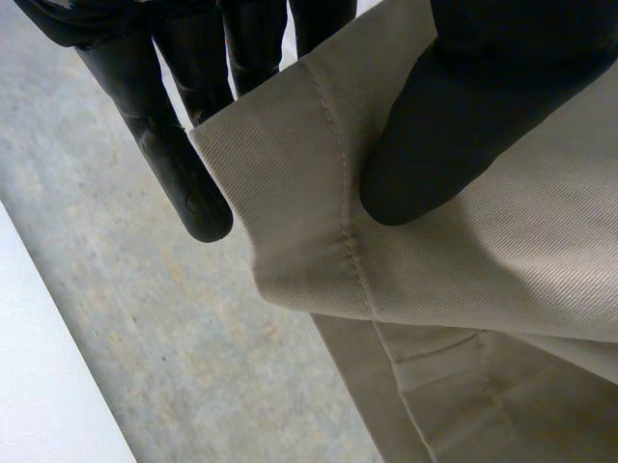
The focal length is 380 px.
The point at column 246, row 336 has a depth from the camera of 71.9 centimetres.
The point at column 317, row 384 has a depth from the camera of 71.2 centimetres.
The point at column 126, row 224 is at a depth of 73.4 centimetres.
